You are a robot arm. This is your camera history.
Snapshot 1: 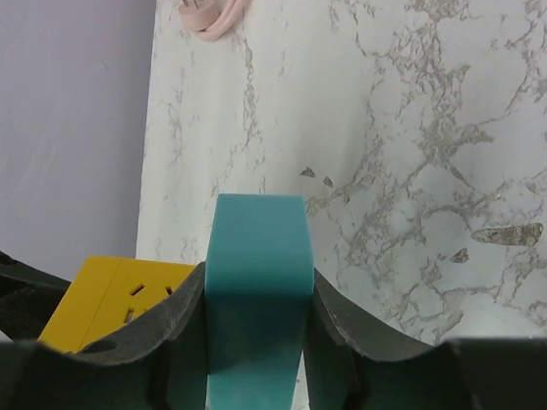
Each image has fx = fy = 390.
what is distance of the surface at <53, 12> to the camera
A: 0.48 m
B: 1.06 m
A: 0.48 m
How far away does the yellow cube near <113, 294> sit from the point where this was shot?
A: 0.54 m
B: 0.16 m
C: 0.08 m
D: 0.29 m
B: 0.16 m
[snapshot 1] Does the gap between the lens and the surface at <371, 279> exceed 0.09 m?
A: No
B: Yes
B: Yes
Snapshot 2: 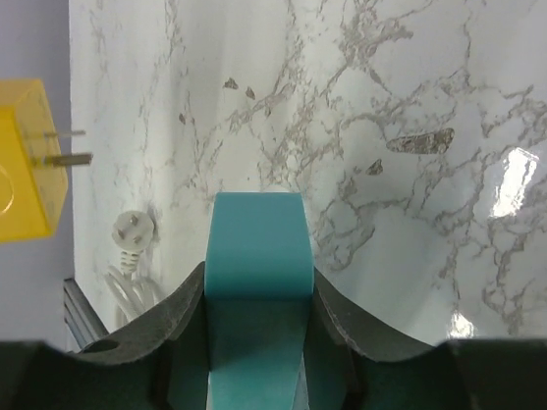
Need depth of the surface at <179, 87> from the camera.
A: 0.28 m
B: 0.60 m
A: 0.28 m
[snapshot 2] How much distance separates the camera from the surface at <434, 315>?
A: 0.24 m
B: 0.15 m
B: 0.15 m
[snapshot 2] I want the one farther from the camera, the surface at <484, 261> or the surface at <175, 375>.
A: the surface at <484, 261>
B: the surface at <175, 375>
A: the surface at <484, 261>
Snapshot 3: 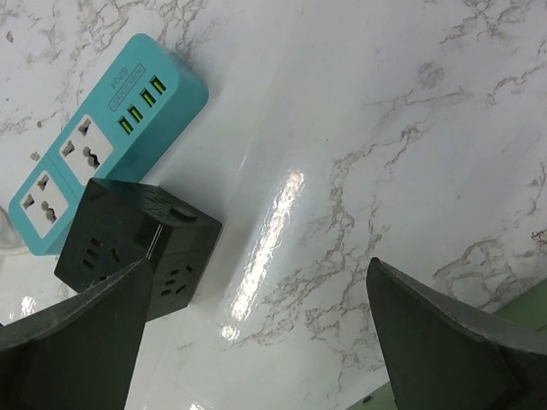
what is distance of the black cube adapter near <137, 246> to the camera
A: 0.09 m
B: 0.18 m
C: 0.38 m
B: 0.18 m
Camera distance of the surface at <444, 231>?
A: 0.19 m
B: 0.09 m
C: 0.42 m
A: 0.19 m
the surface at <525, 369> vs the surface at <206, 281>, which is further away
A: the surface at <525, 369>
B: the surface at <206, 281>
B: the surface at <206, 281>
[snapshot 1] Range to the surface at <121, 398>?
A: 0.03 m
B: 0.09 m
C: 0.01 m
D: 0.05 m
D: 0.05 m
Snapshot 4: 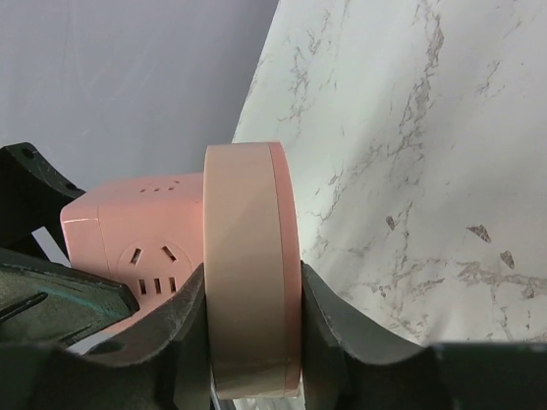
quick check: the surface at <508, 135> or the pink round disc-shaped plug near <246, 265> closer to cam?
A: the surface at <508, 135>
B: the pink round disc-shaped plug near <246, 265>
B: the pink round disc-shaped plug near <246, 265>
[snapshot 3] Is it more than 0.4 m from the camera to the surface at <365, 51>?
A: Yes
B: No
B: No
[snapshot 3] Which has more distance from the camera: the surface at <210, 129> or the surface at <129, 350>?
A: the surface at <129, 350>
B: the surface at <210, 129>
B: the surface at <210, 129>
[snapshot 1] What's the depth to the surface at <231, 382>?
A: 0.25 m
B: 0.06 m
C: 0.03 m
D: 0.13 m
D: 0.13 m
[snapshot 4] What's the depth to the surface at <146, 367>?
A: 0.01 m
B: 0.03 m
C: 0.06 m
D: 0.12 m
C: 0.06 m
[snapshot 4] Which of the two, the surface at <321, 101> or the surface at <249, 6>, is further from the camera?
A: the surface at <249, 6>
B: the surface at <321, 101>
A: the surface at <249, 6>
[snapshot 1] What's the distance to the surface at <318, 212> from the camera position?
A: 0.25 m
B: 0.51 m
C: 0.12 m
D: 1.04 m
A: 0.25 m
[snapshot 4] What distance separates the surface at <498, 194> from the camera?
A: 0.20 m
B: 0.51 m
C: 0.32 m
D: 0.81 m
A: 0.20 m
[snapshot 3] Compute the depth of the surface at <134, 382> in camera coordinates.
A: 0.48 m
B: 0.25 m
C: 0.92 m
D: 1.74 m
B: 0.25 m
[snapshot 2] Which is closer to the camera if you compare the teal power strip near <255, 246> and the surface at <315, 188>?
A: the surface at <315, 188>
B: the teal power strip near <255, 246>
B: the teal power strip near <255, 246>
